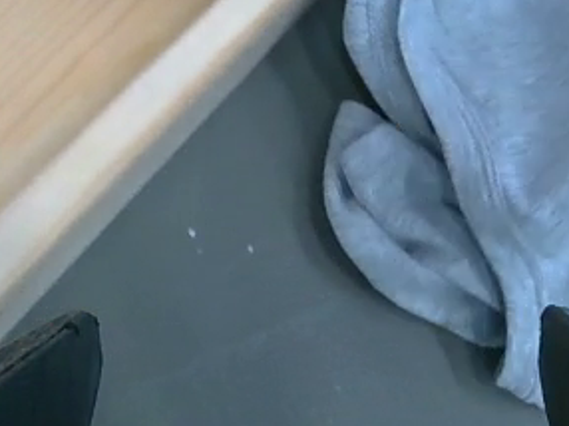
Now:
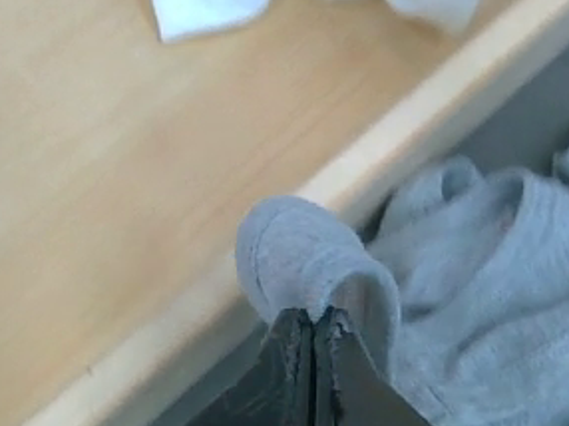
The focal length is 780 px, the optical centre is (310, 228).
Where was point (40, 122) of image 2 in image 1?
out of view
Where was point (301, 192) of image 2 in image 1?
[147, 79]
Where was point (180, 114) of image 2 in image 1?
out of view
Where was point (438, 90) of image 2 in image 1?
out of view
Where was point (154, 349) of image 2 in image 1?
out of view
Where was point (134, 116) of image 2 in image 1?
out of view
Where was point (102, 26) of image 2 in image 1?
out of view
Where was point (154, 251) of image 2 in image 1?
out of view
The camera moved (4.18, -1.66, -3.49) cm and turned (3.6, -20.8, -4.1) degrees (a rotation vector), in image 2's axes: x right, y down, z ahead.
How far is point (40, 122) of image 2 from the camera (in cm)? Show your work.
In image 1: out of view, so can't triangulate
Depth by eye ≈ 32.0 cm
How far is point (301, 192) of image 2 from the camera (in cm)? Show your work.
In image 1: (147, 79)
Lens distortion: small
Corrected for the turn = (147, 79) rotated by (-3.6, 20.8, 4.1) degrees = (443, 130)
Disparity in x = 443 − 301 = 142 px
Pixels from centre = 443 − 310 = 133 px
Depth = (focal length × move right − pixels from centre × move ahead) ÷ disparity = (780 × 4.18 − 133 × (-3.49)) ÷ 142 = (3260.4 − (-464.17)) ÷ 142 = 3724.57 ÷ 142 = 26.2 cm
